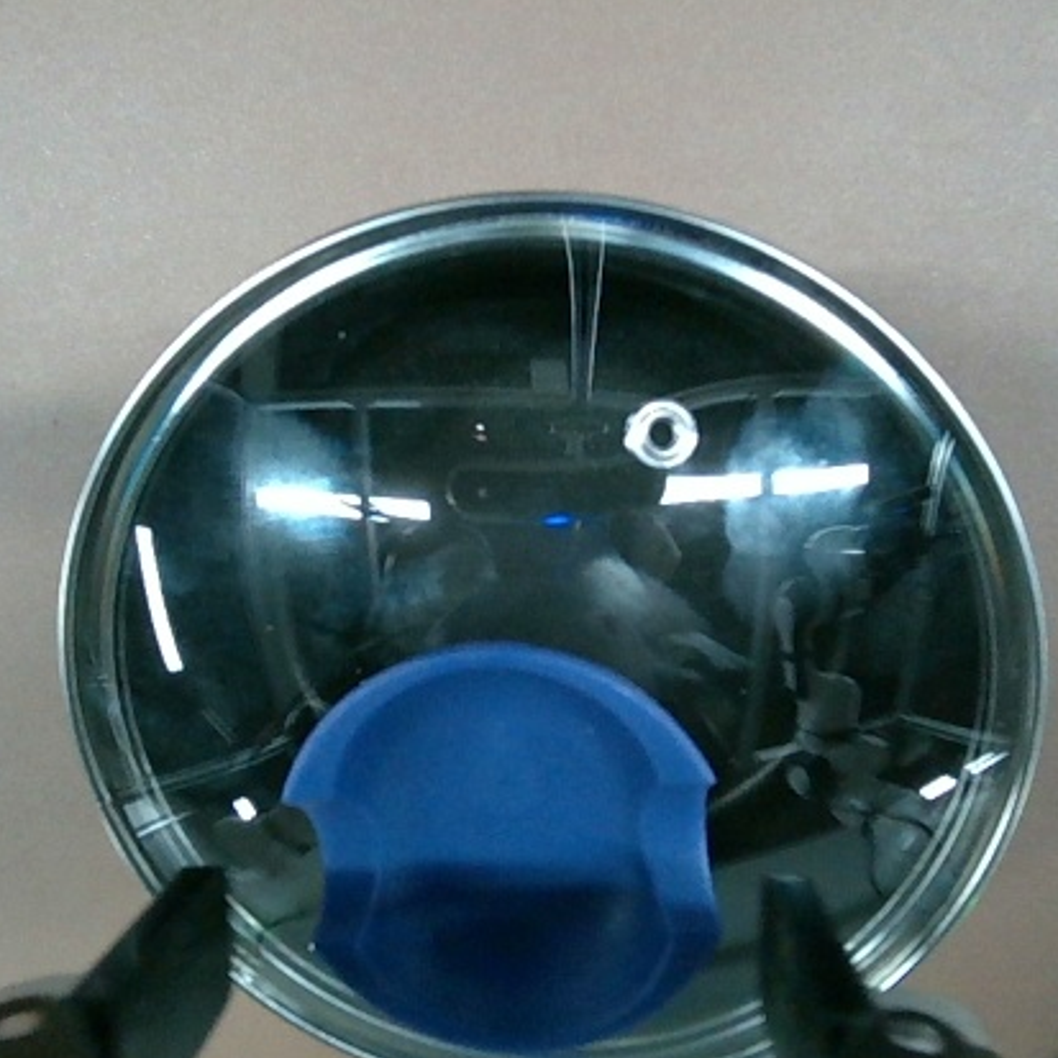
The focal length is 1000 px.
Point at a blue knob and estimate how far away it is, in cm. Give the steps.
Location: (503, 823)
Endpoints: (321, 858), (705, 838)
Apparent size = sqrt((705 - 321)^2 + (858 - 838)^2) = 385 px
True size ≈ 5.2 cm
Distance = focal length * true size / apparent size = 1000 * 5.2 / 385 = 13.5 cm
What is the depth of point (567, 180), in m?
0.235
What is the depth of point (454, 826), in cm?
13.4
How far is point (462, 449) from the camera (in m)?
0.166
